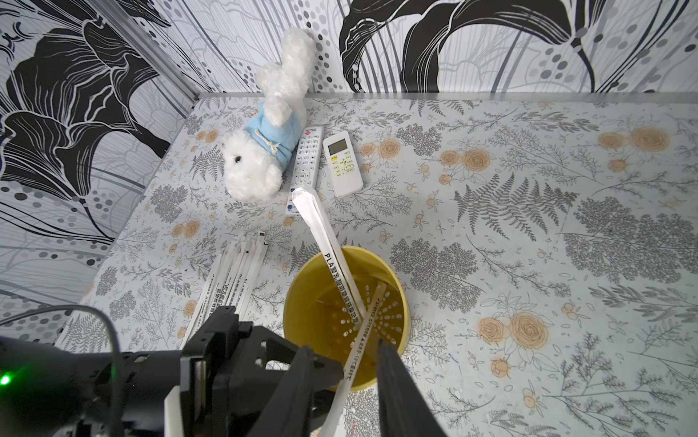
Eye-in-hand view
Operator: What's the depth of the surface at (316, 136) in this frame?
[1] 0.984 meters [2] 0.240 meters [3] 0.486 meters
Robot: [3] 0.486 meters
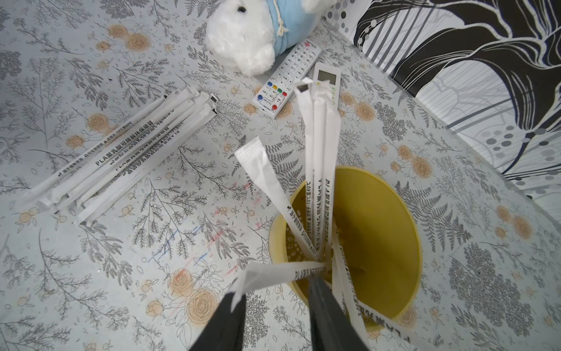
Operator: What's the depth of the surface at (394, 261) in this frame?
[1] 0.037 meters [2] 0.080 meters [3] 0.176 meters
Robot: [3] 0.176 meters
